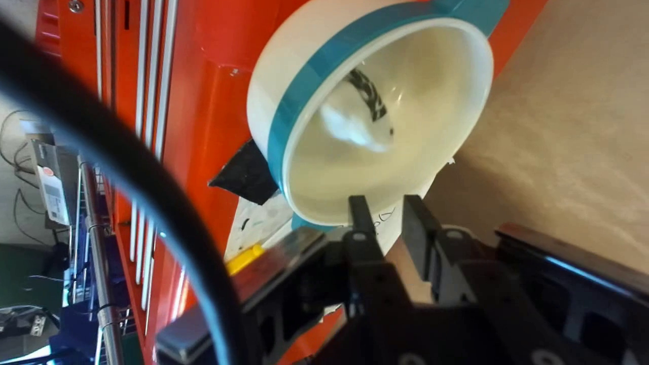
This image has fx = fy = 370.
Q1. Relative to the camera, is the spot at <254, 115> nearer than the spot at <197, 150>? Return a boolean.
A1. True

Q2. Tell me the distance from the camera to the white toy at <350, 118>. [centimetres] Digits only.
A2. 21.6

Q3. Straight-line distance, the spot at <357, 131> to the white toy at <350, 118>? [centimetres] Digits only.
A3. 1.0

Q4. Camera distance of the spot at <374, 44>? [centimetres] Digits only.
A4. 13.9

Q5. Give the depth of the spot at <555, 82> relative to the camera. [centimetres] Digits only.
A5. 47.9

